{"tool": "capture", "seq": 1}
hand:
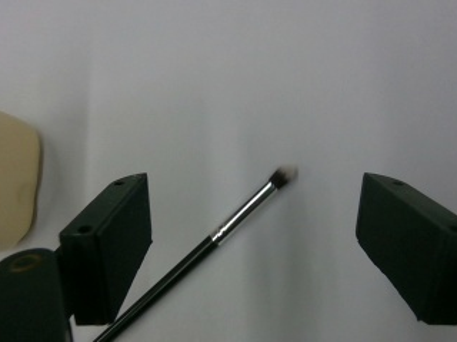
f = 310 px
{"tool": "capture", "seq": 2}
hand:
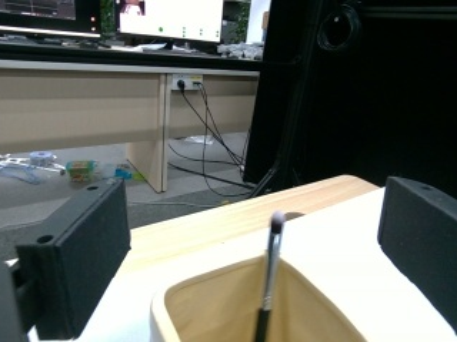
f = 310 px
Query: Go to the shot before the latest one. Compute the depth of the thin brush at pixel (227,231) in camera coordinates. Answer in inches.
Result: The depth of the thin brush at pixel (227,231) is 6.2 in.
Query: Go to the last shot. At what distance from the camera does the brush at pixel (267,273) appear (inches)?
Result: The camera depth at the brush at pixel (267,273) is 6.9 in.
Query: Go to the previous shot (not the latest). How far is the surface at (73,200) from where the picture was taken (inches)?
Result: The z-distance from the camera to the surface at (73,200) is 7.4 in.
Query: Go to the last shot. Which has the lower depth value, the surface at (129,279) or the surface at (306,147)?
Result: Of the surface at (129,279) and the surface at (306,147), the one in front from the camera's view is the surface at (129,279).
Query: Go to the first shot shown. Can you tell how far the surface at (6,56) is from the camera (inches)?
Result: The range from the camera to the surface at (6,56) is 8.8 in.
